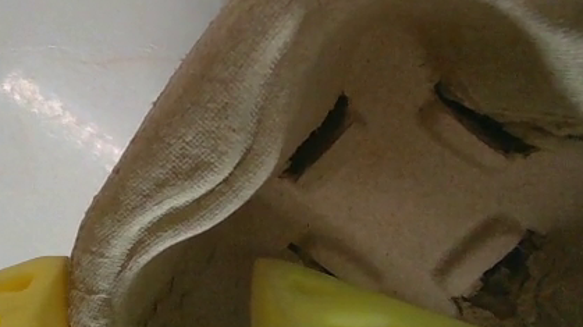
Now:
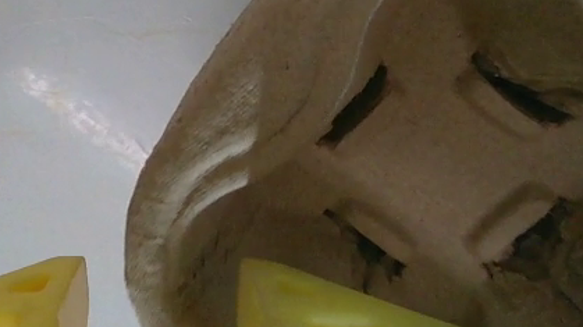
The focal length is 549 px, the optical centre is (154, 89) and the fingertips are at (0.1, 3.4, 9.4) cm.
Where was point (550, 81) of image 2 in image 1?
[512, 115]
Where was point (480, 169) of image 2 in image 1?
[446, 201]
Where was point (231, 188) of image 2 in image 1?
[177, 239]
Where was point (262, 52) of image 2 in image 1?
[199, 101]
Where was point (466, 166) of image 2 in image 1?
[432, 198]
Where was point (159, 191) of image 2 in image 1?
[99, 244]
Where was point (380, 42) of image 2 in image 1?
[339, 73]
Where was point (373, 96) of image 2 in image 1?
[335, 127]
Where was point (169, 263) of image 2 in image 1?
[114, 317]
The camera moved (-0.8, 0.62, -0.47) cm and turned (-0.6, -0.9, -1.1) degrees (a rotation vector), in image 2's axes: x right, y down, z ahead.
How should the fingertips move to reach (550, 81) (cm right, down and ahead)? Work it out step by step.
Same point in image 1: (512, 115)
Lens distortion: small
With the camera's turn undone = (512, 115) rotated by (0.6, 0.9, 1.1) degrees = (524, 117)
Disparity in y = 117 - 81 = 36 px
Pixels from centre = 117 - 89 = 28 px
Depth = (focal length × move down - pixels from centre × move ahead) / disparity = (549 × 0.62 - 28 × (-0.47)) / 36 = (340.38 - (-13.16)) / 36 = 353.54 / 36 = 9.8 cm
Right of the camera = (x - centre x) × depth / focal length = (550 - 154) × 9.8 / 549 = 7.1 cm
Down from the camera = (y - centre y) × depth / focal length = (81 - 89) × 9.8 / 549 = -0.1 cm
From the fingertips = (right, down, depth) - fingertips = (7.1, -0.1, 9.8) - (0.1, 3.4, 9.4) = (7.0, -3.5, 0.4) cm
Is that point where the fingertips would close? no
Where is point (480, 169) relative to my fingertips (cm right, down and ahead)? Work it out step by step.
Same point in image 1: (446, 201)
Lens distortion: small
With the camera's turn undone = (446, 201) rotated by (0.6, 0.9, 1.1) degrees = (454, 202)
Disparity in y = 202 - 169 = 33 px
Pixels from centre = 202 - 89 = 113 px
Depth = (focal length × move down - pixels from centre × move ahead) / disparity = (549 × 0.62 - 113 × (-0.47)) / 33 = (340.38 - (-53.11)) / 33 = 393.49 / 33 = 11.9 cm
Right of the camera = (x - centre x) × depth / focal length = (480 - 154) × 11.9 / 549 = 7.1 cm
Down from the camera = (y - centre y) × depth / focal length = (169 - 89) × 11.9 / 549 = 1.7 cm
From the fingertips = (right, down, depth) - fingertips = (7.1, 1.7, 11.9) - (0.1, 3.4, 9.4) = (7.0, -1.7, 2.5) cm
Is that point where the fingertips would close? no
